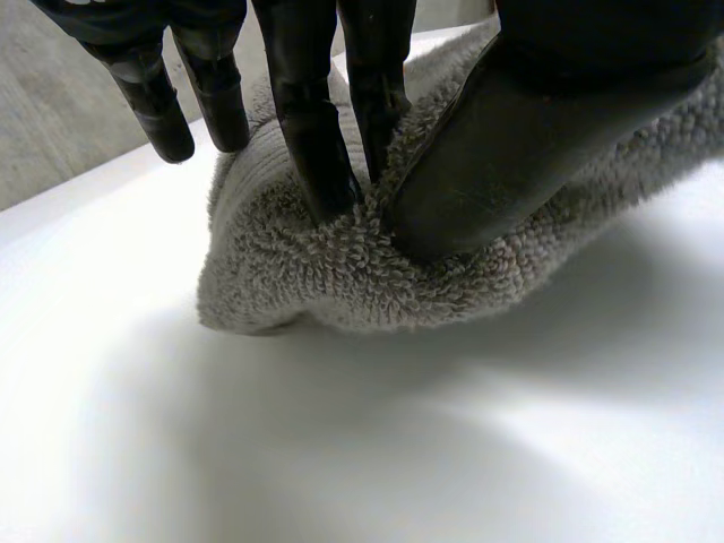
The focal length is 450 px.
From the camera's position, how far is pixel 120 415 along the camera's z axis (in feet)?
0.62

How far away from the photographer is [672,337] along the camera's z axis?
0.558 feet

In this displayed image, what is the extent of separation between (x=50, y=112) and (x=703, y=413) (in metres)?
0.69

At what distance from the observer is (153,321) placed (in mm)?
241

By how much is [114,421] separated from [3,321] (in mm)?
159

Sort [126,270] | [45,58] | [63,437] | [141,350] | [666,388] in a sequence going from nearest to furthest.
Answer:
[666,388] → [63,437] → [141,350] → [126,270] → [45,58]

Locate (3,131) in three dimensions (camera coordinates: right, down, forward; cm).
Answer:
(-42.0, -16.8, 51.6)

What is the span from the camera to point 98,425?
0.611 feet

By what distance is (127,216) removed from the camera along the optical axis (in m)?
0.39

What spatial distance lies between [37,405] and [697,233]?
0.33m

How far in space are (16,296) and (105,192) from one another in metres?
0.19

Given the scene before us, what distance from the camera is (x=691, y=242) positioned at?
0.21m

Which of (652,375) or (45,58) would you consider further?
(45,58)

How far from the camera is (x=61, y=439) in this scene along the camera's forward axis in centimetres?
18.4

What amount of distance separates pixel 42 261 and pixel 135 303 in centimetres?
15.3

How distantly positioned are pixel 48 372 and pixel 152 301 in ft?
0.20

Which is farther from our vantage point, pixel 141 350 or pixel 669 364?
pixel 141 350

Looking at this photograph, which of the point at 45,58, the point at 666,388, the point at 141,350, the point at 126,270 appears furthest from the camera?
the point at 45,58

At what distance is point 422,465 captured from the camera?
148 mm

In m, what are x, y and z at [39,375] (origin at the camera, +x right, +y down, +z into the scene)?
(-0.166, 0.051, 0.225)

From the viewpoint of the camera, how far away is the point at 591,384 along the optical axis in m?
0.16

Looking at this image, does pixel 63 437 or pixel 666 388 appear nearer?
pixel 666 388

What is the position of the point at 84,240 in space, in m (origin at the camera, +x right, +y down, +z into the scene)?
(-0.232, -0.029, 0.367)
